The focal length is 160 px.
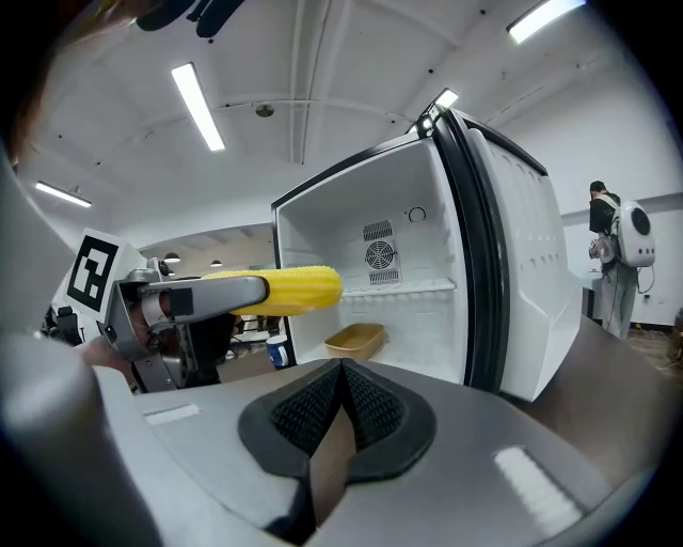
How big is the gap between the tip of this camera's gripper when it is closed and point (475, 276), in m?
0.19

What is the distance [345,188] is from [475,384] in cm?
43.3

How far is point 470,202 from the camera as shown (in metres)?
0.16

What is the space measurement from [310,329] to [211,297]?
369 mm

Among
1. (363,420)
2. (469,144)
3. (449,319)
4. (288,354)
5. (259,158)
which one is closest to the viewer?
(363,420)

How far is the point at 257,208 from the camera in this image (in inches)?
113.52

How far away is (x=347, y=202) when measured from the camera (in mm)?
411

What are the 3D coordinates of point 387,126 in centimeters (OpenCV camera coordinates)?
(81.5, -261.3, 220.8)

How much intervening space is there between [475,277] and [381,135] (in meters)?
3.50

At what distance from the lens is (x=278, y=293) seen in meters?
0.14

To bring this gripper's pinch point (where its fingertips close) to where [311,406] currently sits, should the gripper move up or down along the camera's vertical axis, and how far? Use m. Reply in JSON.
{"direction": "down", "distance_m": 0.020}

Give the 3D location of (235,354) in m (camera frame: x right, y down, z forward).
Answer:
(-1.632, 1.225, 2.063)

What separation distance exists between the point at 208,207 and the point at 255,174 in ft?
3.78

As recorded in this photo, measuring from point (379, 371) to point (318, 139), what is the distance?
3.45m

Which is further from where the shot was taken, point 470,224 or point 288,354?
point 288,354

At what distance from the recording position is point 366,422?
0.07 metres

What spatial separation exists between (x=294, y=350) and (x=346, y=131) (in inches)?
132.10

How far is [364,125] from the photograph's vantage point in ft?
7.18

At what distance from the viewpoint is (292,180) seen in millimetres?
3010

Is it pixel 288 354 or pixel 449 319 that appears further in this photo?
pixel 288 354

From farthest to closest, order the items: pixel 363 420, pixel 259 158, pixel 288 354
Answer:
pixel 259 158 > pixel 288 354 > pixel 363 420

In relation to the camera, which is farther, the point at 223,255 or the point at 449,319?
the point at 223,255

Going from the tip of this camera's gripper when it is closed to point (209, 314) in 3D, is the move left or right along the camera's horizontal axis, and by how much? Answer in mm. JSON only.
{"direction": "left", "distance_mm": 93}

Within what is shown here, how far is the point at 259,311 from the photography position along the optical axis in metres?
0.14

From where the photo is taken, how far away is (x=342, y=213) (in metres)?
0.47

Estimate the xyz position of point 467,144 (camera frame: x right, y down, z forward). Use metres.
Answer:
(0.161, -0.165, 0.141)

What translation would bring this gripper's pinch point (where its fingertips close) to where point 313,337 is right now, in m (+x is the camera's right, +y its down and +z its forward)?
(-0.077, 0.131, 0.343)
